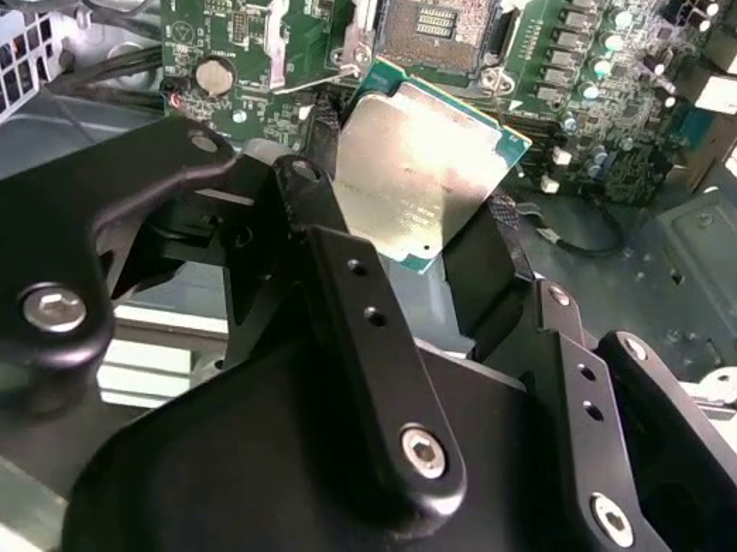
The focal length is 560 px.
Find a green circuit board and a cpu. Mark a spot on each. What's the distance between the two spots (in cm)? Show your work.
Green circuit board: pixel (579, 57), depth ≈ 30.0 cm
Cpu: pixel (418, 164), depth ≈ 14.4 cm
Gap across the image ≈ 12.4 cm
Depth gap = 30.0 - 14.4 = 15.6 cm
Straight-line distance = sqrt(gap across the image^2 + depth gap^2) = sqrt(12.4^2 + 15.6^2) = 19.9 cm
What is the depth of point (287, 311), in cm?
9.2
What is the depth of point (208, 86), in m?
0.31
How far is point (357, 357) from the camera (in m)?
0.07
